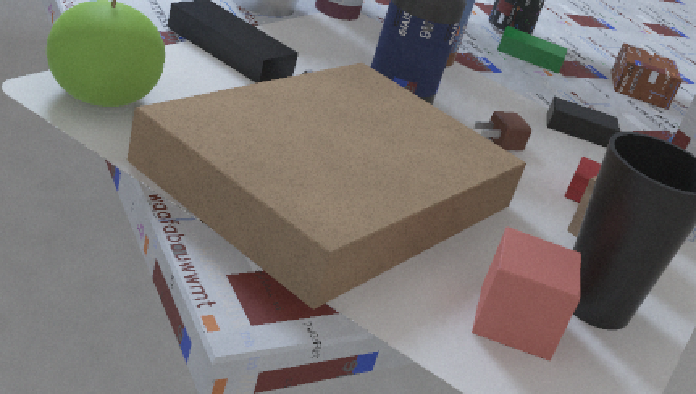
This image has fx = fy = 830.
Let me know the depth of the block near column 582, row 121.
About 71.1 centimetres
How far back from the lens is the cube near column 528, row 294?
About 43.4 centimetres
What's the distance to pixel column 204, row 125 from the camera position?
About 49.8 centimetres
